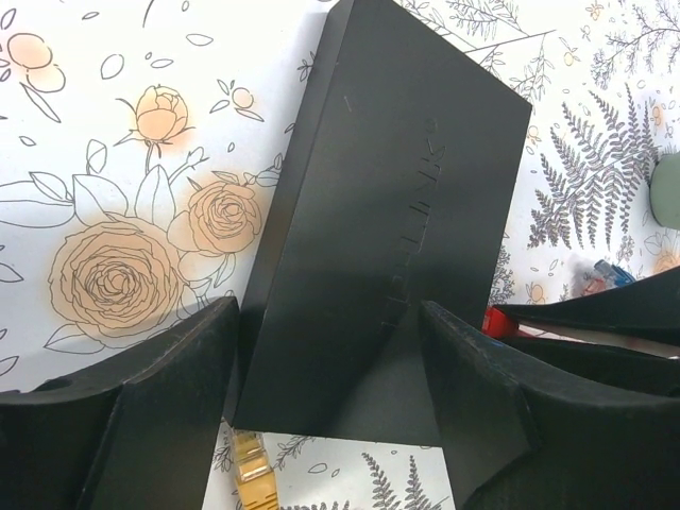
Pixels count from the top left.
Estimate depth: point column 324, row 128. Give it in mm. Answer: 136 millimeters
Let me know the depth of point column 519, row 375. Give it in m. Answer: 0.080 meters
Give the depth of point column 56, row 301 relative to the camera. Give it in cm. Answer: 12.6 centimeters
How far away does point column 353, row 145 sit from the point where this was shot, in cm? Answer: 14.1 centimeters
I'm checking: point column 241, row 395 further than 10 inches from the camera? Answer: No
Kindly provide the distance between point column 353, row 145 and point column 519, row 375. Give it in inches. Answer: 3.6 inches
